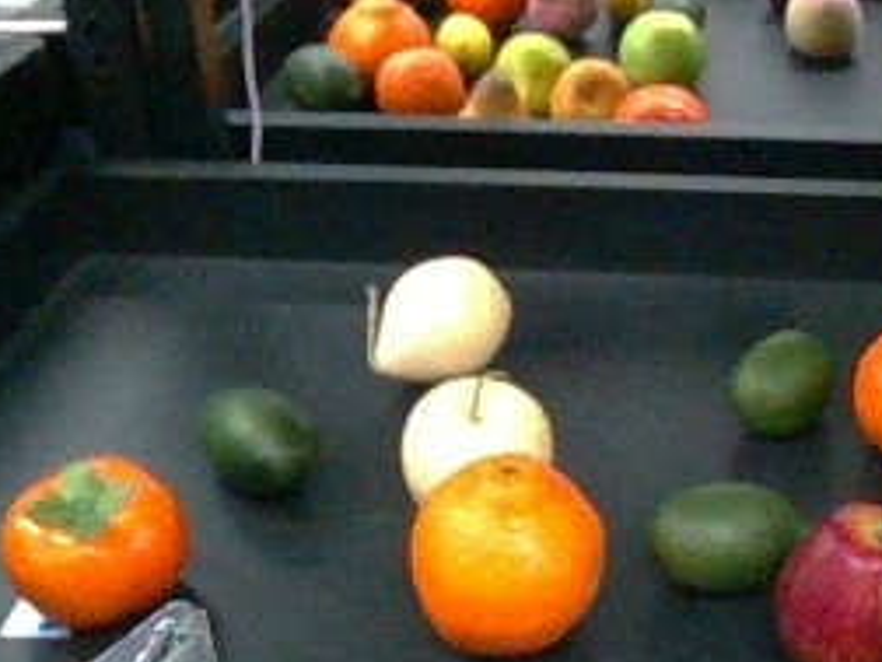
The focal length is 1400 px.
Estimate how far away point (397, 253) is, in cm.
105.9
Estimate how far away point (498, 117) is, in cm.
125.8
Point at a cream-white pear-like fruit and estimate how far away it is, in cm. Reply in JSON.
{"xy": [439, 323], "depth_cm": 88.6}
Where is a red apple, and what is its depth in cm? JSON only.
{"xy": [859, 593], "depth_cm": 64.7}
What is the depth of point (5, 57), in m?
1.008
